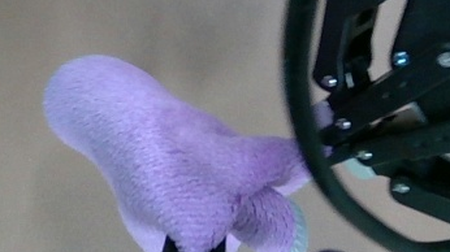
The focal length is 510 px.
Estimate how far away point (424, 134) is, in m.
0.175
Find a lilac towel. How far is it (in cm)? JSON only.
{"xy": [194, 182], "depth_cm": 15.5}
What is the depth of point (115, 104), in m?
0.171
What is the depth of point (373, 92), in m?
0.177
